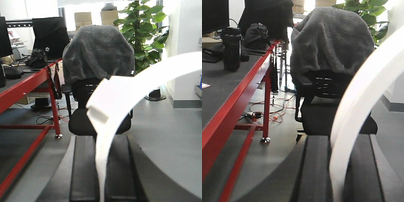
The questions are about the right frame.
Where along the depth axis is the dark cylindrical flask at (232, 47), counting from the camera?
About 3.8 ft.
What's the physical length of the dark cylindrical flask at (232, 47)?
Maybe 0.7 ft.
